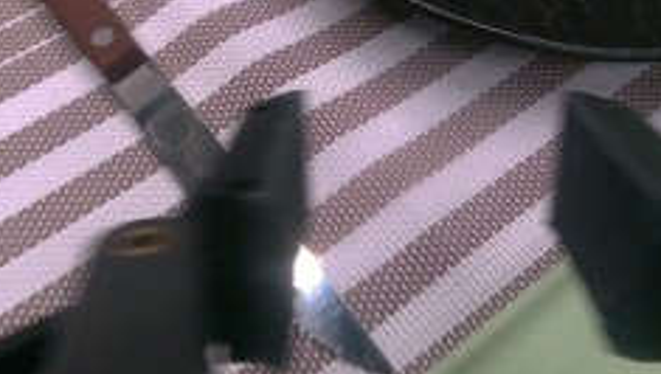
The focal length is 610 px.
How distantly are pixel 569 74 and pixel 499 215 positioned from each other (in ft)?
0.16

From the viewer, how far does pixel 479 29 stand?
150 mm

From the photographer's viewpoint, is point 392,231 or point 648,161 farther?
point 392,231

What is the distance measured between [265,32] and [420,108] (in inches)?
2.01

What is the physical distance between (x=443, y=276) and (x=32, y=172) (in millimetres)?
110

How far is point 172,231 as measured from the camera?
8.3 centimetres

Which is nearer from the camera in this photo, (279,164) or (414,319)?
(279,164)

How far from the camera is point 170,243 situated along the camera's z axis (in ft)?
0.26

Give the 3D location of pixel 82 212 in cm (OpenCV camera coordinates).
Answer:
(-6.2, 0.7, 16.3)

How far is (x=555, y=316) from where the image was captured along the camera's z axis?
0.14 meters

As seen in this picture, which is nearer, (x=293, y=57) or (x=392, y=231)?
(x=392, y=231)

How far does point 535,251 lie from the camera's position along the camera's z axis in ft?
0.48

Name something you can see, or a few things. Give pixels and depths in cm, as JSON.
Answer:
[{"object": "knife", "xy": [133, 85], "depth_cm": 17.7}, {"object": "striped placemat", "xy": [459, 201], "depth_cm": 15.5}]

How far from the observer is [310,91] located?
0.563ft

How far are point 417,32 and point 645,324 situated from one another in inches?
4.72

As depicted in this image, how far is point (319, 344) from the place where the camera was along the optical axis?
0.14m

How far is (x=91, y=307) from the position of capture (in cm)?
7.0

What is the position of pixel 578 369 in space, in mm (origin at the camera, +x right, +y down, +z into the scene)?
(55, 41, 131)
